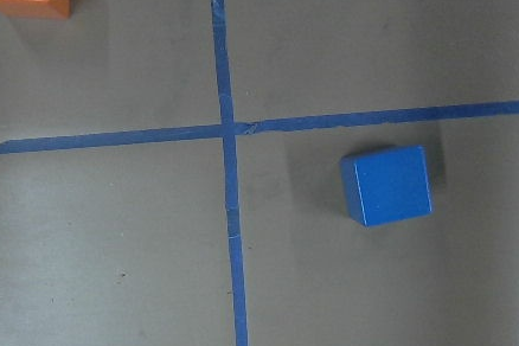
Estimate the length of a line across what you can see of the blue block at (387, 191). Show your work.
Physical size ≈ 5.0 cm
Edge pixels: (380, 151), (393, 220)
Apparent size = √((393 - 380)² + (220 - 151)²) = 70 px
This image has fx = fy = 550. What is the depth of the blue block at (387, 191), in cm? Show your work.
Distance from the camera = focal length · physical size / apparent size = 550 · 5.0 / 70 = 39.3 cm
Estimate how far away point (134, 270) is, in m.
0.45
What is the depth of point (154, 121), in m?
0.43
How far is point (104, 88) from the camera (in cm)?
42.4
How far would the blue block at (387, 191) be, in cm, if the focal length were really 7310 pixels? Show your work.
Distance from the camera = focal length · physical size / apparent size = 7310 · 5.0 / 70 = 522.1 cm
